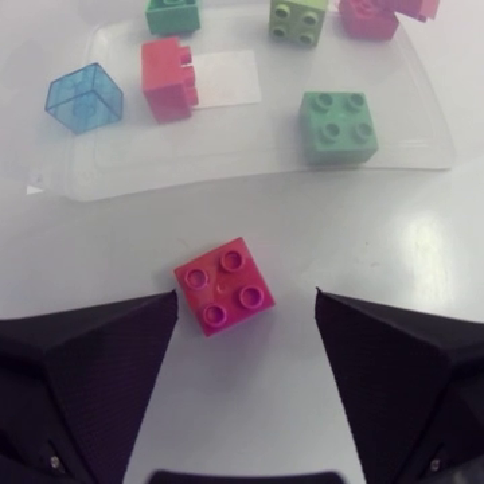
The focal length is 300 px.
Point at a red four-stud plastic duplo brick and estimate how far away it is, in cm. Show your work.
Pixel: (226, 293)
Edges: (188, 305), (257, 270)
Size in pixels = sqrt((257 - 188)**2 + (305 - 270)**2) = 77 px
True size ~ 3.1 cm
Depth = focal length * true size / size in pixels = 300 * 3.1 / 77 = 12.1 cm
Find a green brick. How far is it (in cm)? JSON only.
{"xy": [340, 140], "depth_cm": 13.7}
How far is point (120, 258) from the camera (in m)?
0.140
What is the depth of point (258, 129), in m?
0.153
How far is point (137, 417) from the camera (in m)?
0.070
